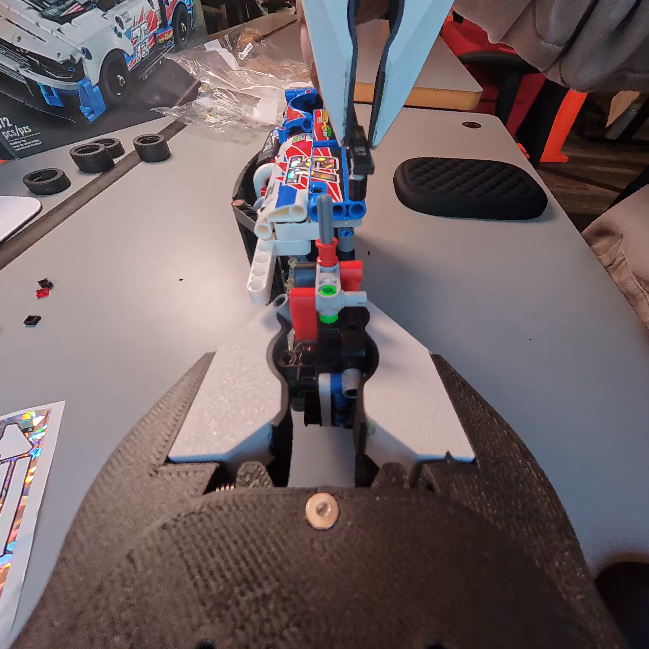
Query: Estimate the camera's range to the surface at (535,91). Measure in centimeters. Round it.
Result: About 87 cm.
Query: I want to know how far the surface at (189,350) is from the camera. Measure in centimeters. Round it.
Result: About 21 cm.
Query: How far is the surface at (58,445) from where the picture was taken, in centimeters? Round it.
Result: About 16 cm.
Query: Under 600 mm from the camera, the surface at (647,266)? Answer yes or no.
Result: Yes.
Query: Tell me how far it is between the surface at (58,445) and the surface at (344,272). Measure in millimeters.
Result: About 203 mm.
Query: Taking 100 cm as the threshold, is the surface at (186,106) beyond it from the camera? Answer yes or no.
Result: No.
